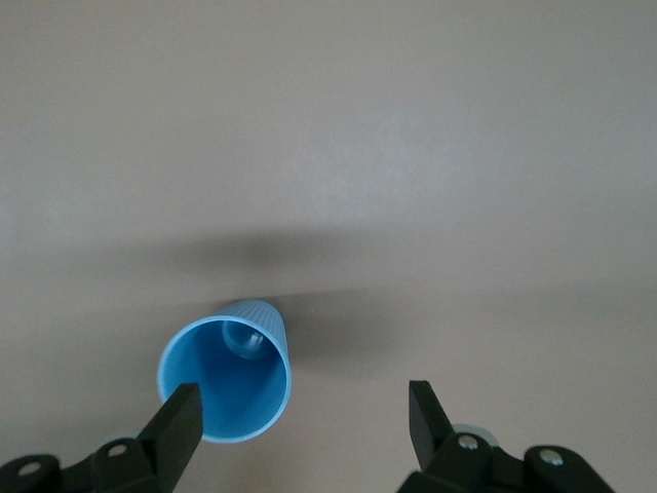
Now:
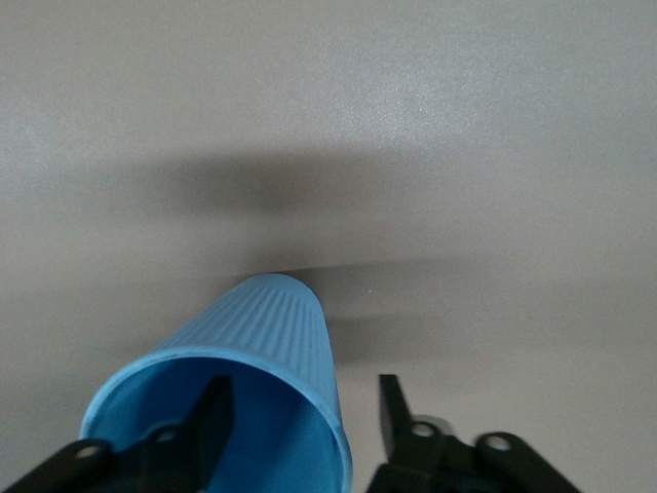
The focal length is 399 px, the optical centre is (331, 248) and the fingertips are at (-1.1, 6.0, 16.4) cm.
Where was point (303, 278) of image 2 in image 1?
[271, 301]
